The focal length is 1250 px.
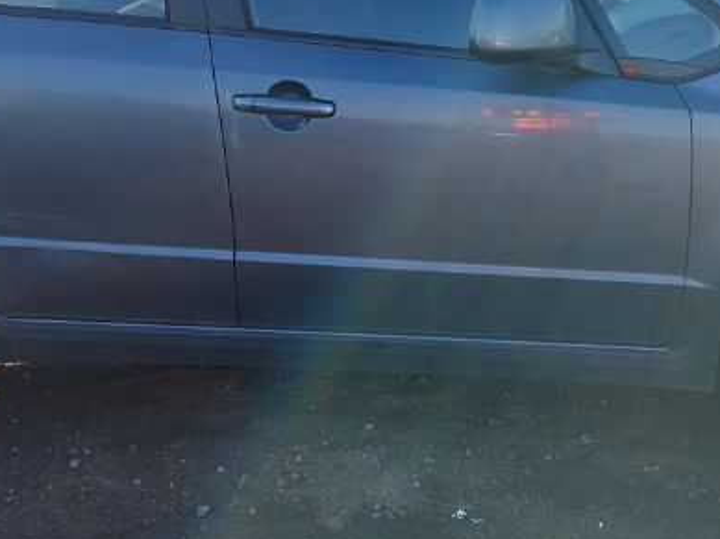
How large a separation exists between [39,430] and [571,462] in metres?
1.62

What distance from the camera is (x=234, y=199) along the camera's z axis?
340 cm

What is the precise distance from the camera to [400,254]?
3.38 m

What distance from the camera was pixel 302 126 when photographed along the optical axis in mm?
3302

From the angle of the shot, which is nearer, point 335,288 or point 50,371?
point 335,288

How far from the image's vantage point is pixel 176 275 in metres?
3.54

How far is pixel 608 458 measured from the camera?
361cm

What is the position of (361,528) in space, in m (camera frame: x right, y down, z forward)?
(0.01, 0.67, 3.33)

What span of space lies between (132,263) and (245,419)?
26.8 inches

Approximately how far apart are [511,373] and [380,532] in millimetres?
568

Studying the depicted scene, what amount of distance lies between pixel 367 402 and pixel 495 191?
1.02 metres

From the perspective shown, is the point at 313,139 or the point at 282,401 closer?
the point at 313,139

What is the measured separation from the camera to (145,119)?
133 inches

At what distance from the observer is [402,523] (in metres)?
3.34

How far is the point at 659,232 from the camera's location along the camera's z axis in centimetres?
323

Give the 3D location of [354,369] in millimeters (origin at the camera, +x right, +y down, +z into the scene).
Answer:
(-14, 283, 3617)

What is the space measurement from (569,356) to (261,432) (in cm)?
100

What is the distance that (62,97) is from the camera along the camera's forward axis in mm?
3416

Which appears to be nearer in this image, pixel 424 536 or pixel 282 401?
pixel 424 536

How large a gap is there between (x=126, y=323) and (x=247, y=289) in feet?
1.29

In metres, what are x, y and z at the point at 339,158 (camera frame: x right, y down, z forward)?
(-0.05, -0.29, 3.30)
